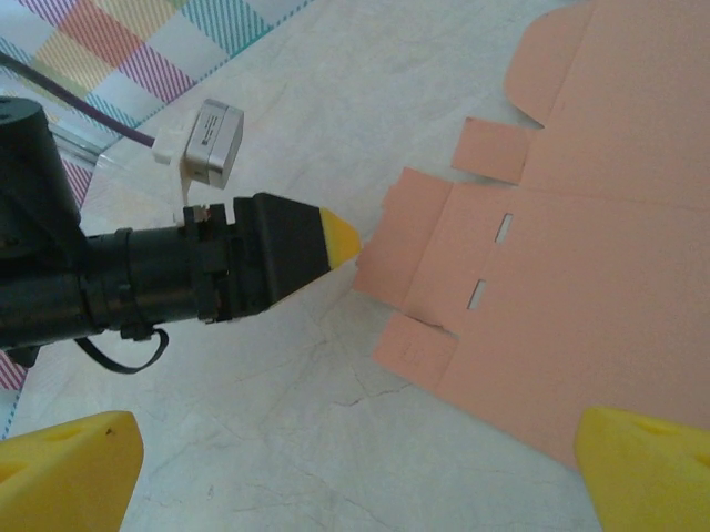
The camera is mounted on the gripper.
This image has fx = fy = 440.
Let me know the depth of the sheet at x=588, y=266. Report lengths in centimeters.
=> 23.3 centimeters
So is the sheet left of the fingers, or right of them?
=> Right
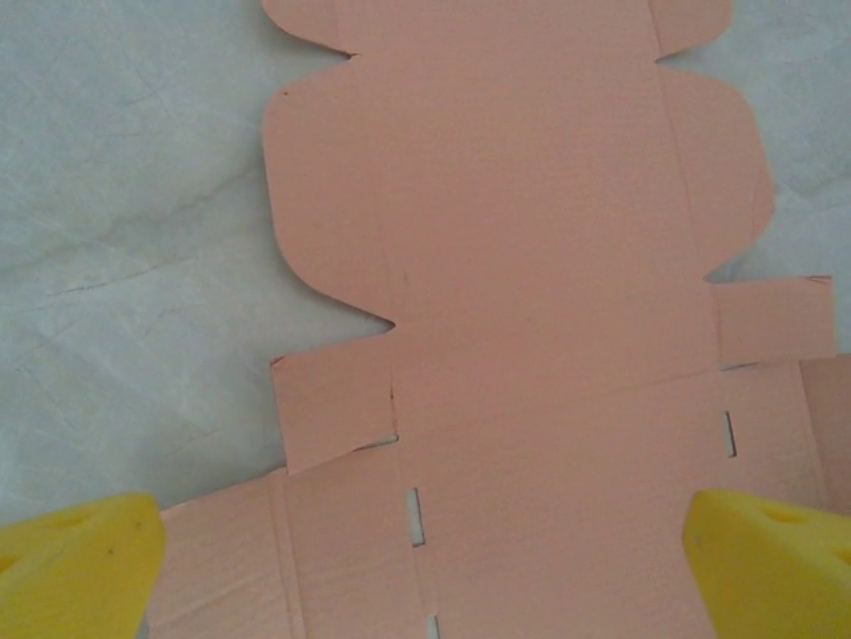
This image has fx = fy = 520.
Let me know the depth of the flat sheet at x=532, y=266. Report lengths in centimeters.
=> 20.8 centimeters
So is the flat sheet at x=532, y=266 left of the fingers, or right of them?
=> Right
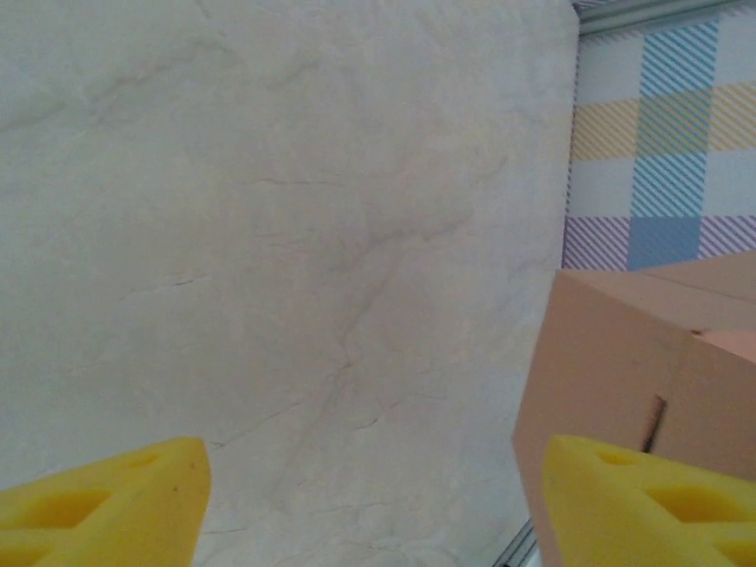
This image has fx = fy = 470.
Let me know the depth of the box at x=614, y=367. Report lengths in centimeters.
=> 15.0 centimeters
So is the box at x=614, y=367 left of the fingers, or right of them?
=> Right
